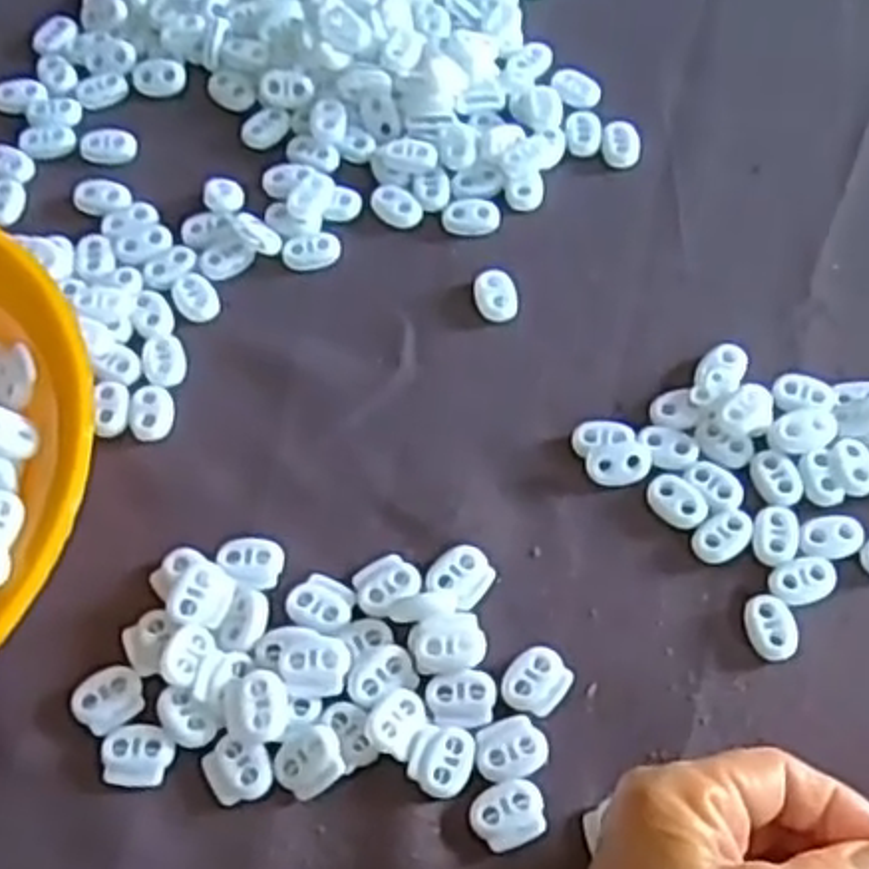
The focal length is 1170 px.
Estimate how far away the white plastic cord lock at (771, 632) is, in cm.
38.5
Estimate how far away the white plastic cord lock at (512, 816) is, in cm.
35.3
